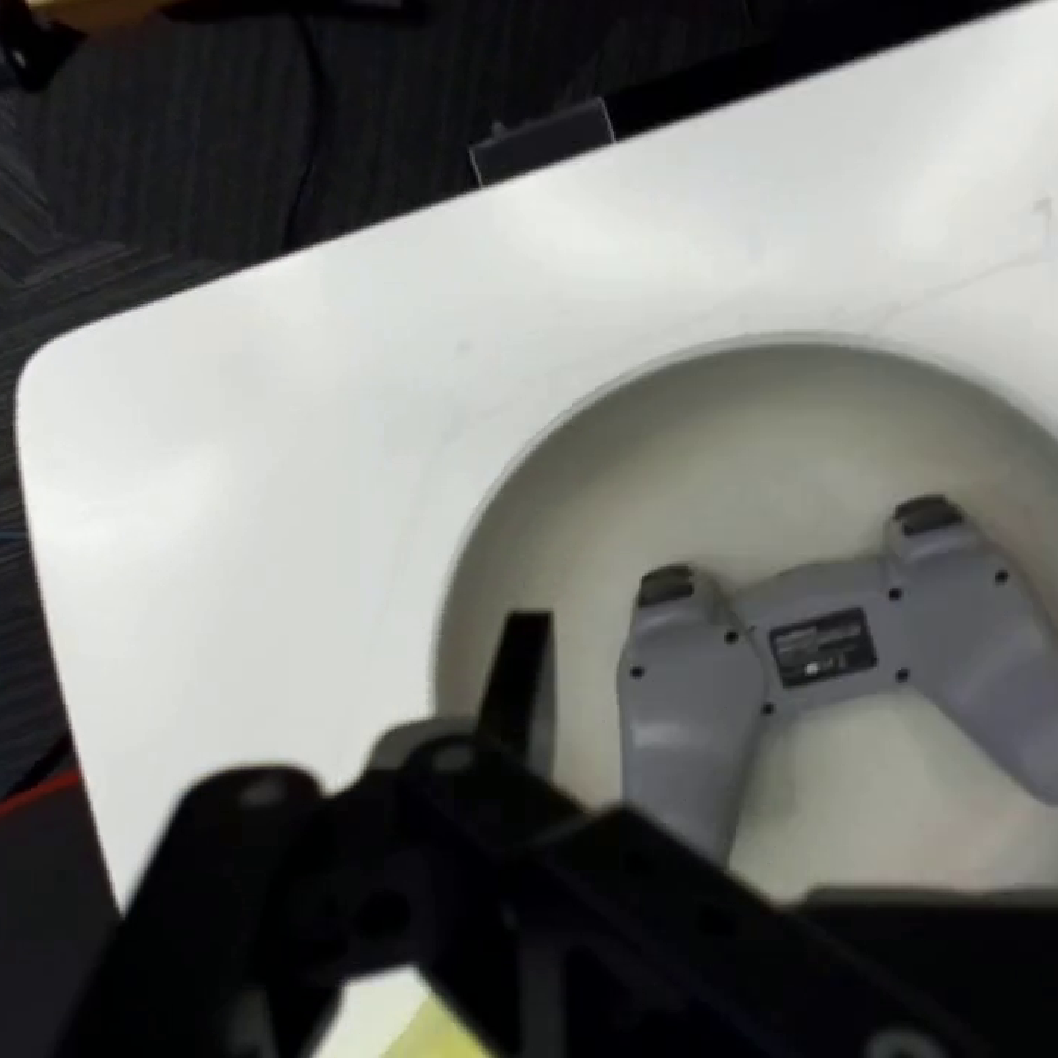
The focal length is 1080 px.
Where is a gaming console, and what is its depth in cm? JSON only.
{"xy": [839, 656], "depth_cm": 33.0}
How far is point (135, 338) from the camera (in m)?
0.367
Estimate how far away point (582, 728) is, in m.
0.370
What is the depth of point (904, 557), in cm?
31.8
